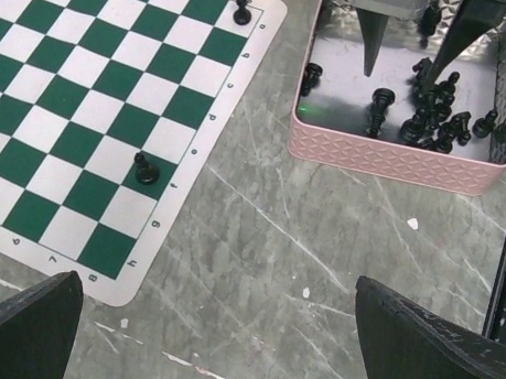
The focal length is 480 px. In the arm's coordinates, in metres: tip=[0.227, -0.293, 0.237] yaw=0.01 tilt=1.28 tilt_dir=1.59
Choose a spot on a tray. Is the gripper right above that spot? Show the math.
Tray: pixel (387, 145)
Going straight down, the gripper lands at: (238, 370)
Error right in the picture ≈ 0.113 m
Error up in the picture ≈ 0.159 m
Picture right, in the arm's axes = (cos(yaw), sin(yaw)) = (cos(0.01), sin(0.01)) = (1.000, 0.010)
Picture up, in the arm's axes = (-sin(yaw), cos(yaw)) = (-0.010, 1.000)
Move = error right × picture right + error up × picture up = 0.113 × (1.000, 0.010) + 0.159 × (-0.010, 1.000) = (0.111, 0.160) m
Target = tip + move = (0.227, -0.293) + (0.111, 0.160) = (0.338, -0.133) m
Length of the move = √(0.111² + 0.160²) = 0.195 m
Lined up (within 0.02 m)? 0.195 ≥ 0.02, so no
